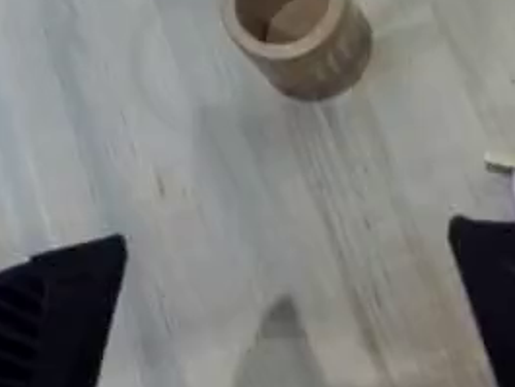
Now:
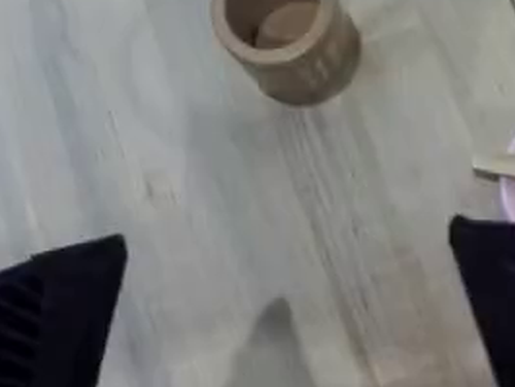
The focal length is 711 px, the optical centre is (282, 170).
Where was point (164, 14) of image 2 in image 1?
[174, 10]
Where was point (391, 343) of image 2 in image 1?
[404, 338]
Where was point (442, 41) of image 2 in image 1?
[453, 34]
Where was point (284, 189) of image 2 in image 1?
[296, 185]
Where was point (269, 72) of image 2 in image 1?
[279, 68]
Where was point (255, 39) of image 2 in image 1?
[265, 35]
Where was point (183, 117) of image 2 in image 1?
[194, 113]
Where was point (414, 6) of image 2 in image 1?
out of view
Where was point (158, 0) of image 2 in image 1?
out of view
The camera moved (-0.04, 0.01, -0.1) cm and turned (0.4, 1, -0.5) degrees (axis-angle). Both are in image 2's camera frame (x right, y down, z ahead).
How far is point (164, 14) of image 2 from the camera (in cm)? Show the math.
In image 1: (174, 10)
Lens distortion: small
Without the rotation = (174, 10) rotated by (-0.4, -1, 0.5) degrees = (163, 14)
Parallax in x = 163 − 164 = -1 px, too small to triangulate
Depth ≈ 39.2 cm
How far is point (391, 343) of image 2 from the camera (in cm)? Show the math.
In image 1: (404, 338)
Lens distortion: small
Without the rotation = (404, 338) rotated by (-0.4, -1, 0.5) degrees = (390, 344)
Parallax in x = 390 − 391 = -1 px, too small to triangulate
Depth ≈ 34.0 cm
